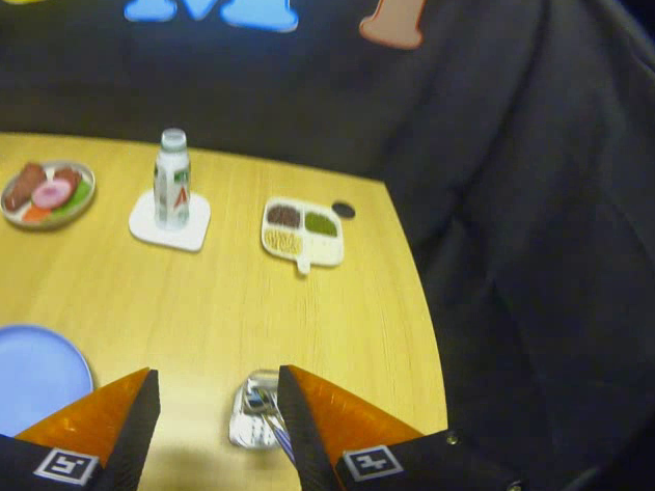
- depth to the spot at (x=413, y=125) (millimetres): 699
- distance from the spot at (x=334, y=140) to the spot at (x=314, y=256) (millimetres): 320
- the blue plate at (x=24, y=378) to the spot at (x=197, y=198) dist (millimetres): 476
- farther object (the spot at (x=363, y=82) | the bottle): spot at (x=363, y=82)
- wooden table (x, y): (x=172, y=312)
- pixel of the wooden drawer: not in this picture
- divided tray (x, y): (x=303, y=232)
